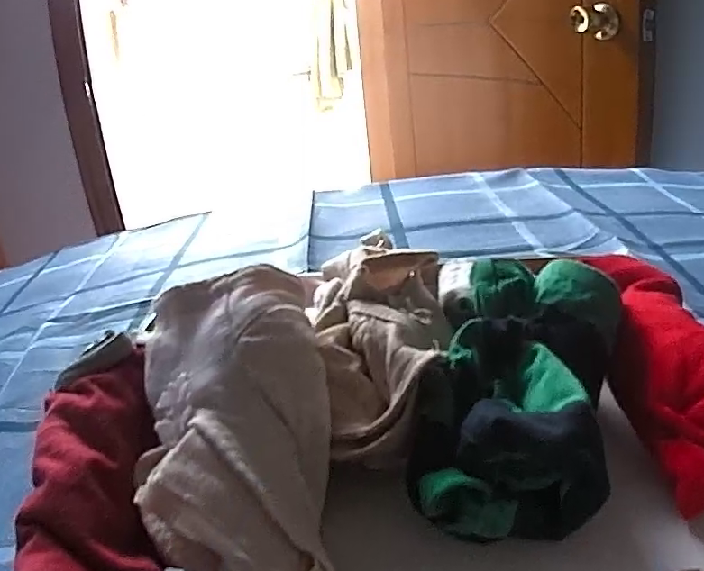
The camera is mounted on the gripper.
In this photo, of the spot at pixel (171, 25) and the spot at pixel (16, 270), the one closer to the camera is the spot at pixel (16, 270).
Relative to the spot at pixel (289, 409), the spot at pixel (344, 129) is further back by 2.51 meters.
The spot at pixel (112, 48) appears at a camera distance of 1.76 meters.
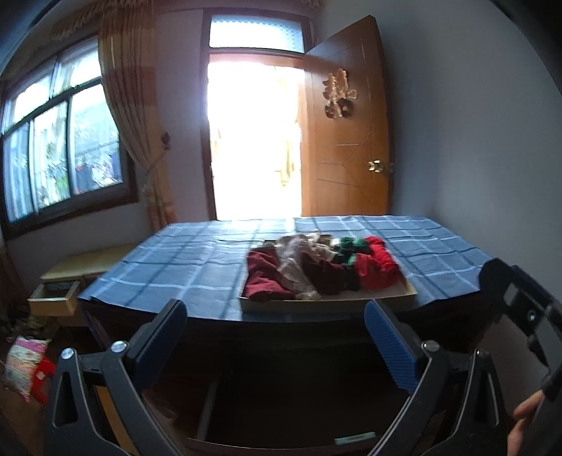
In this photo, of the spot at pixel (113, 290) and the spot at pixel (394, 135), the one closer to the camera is the spot at pixel (113, 290).
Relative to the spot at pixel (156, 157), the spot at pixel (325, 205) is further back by 0.33 meters.
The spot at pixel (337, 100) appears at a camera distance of 1.10 meters.
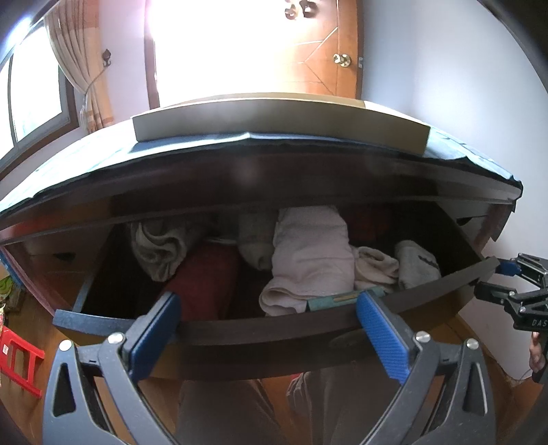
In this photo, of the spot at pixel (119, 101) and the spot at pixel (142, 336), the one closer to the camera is the spot at pixel (142, 336).
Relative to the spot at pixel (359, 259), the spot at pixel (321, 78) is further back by 0.66 meters.
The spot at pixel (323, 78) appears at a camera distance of 0.83 meters.
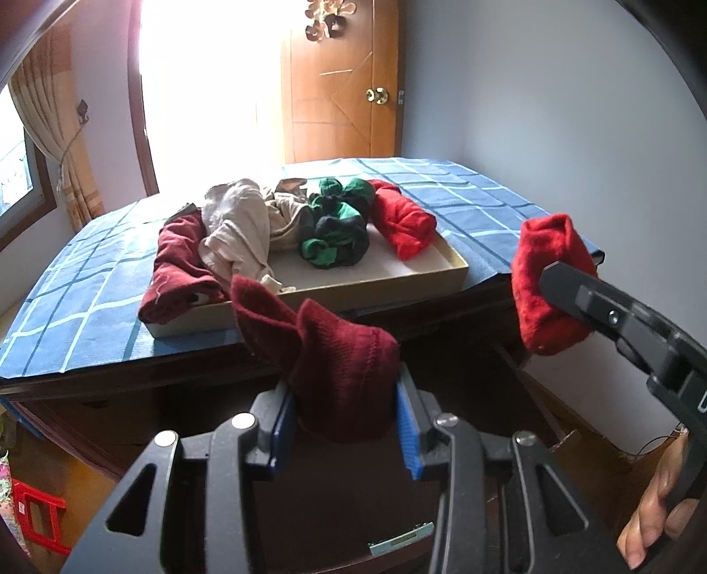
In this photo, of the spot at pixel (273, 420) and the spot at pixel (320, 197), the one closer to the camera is the spot at pixel (273, 420).
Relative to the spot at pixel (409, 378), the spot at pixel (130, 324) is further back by 0.11 meters.
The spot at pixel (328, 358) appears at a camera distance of 0.10 meters.
